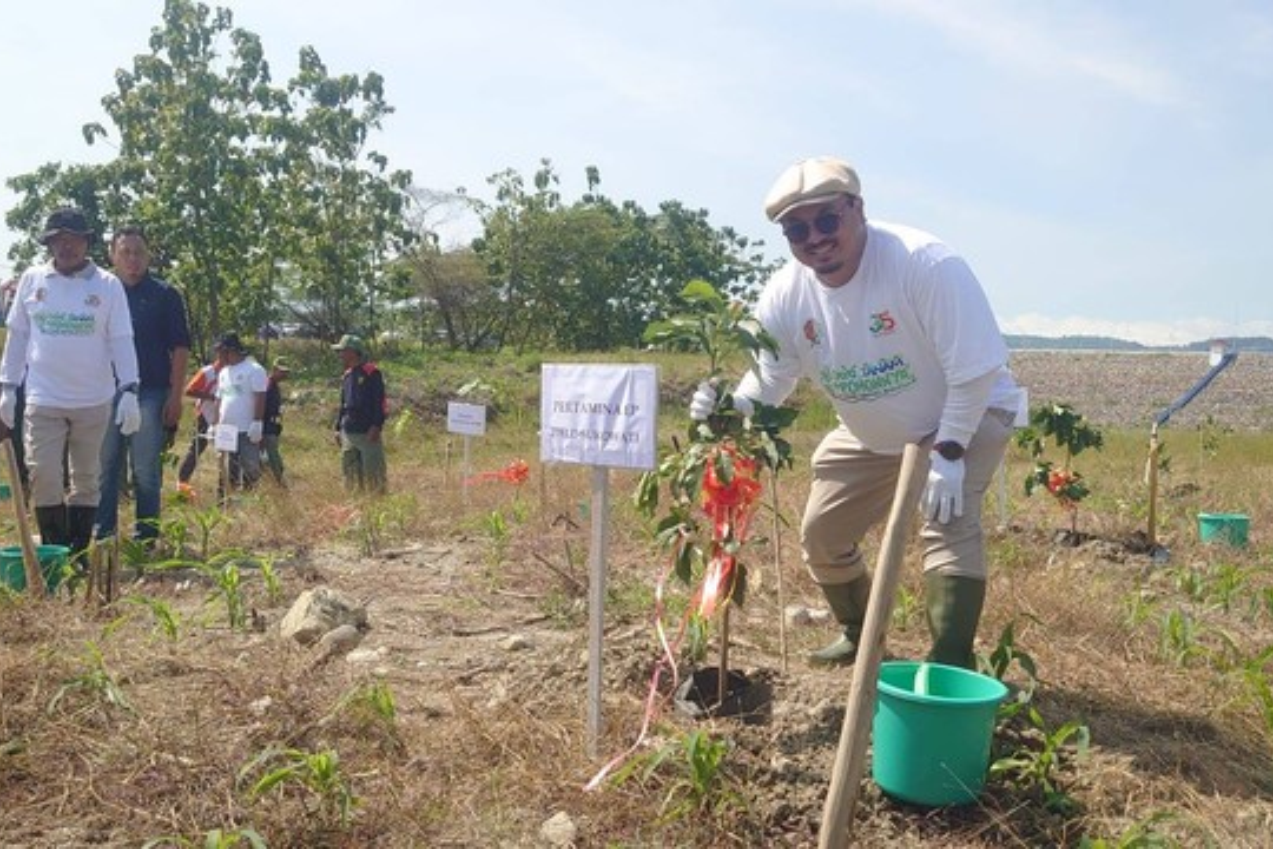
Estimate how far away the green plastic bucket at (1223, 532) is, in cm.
586.3
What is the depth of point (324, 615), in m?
3.65
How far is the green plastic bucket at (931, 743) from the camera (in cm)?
227.9
